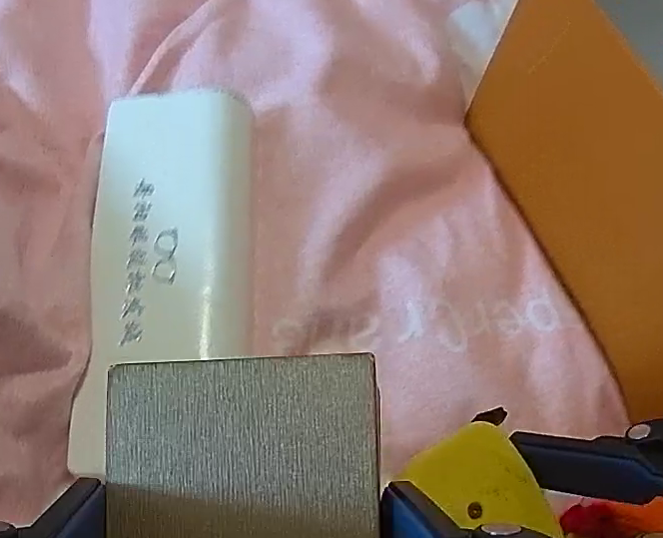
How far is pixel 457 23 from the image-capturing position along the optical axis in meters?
0.382

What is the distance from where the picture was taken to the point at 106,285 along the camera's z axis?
10.23 inches

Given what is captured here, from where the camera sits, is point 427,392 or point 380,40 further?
point 380,40

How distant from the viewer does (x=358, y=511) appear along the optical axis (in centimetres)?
13.6

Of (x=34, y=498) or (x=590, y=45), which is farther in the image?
(x=590, y=45)

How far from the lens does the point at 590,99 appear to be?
29.9 centimetres

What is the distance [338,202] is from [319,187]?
1.0 centimetres

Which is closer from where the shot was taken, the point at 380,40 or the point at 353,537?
the point at 353,537

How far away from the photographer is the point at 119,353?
24.8cm

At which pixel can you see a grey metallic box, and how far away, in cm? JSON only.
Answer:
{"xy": [245, 492], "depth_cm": 13.9}

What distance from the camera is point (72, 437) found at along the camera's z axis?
235 mm

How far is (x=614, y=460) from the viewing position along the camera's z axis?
0.199 meters

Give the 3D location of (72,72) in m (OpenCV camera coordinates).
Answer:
(-0.119, -0.094, 0.326)

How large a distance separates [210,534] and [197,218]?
154 millimetres

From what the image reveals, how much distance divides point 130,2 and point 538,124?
0.669 ft

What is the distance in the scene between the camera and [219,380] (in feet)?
0.484

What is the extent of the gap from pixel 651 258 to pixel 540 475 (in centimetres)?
11.7

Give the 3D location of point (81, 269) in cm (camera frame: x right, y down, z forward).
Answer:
(-9.0, -0.1, 26.0)
